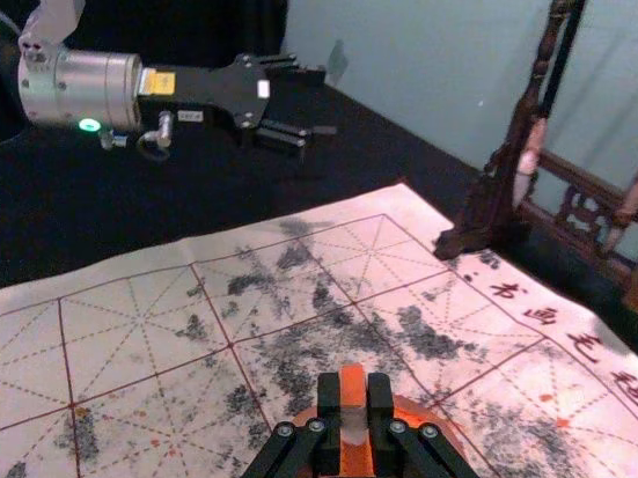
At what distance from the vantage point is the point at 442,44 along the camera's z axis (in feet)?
1.815

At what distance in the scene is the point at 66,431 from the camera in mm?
258

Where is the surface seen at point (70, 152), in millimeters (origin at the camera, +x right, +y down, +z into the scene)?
(-299, -105, 554)

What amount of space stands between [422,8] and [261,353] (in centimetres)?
48.4

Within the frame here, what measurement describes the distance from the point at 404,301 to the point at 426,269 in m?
0.049

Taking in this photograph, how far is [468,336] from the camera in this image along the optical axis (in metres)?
0.324

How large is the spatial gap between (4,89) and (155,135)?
4.02 inches

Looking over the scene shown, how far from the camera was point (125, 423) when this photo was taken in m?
0.263

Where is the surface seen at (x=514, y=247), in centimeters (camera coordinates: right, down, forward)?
(18.0, 0.7, 41.3)

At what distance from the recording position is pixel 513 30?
46.2 centimetres

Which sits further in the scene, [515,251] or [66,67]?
[515,251]

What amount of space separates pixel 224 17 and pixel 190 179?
0.533 meters

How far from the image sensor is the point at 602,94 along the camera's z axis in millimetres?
399

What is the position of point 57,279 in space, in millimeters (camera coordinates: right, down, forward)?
(-206, 32, 362)

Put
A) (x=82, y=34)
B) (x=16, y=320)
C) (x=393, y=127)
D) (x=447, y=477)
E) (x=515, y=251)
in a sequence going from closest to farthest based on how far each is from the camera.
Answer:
(x=447, y=477) → (x=16, y=320) → (x=515, y=251) → (x=393, y=127) → (x=82, y=34)

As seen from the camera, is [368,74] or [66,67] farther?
[368,74]

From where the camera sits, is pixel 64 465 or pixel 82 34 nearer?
pixel 64 465

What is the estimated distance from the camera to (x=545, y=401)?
27.2 centimetres

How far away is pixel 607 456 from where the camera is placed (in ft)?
0.794

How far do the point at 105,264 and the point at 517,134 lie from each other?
0.345 meters

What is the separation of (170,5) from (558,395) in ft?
2.873

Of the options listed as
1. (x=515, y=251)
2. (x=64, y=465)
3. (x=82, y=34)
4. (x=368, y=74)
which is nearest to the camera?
(x=64, y=465)

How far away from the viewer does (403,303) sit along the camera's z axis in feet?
1.154
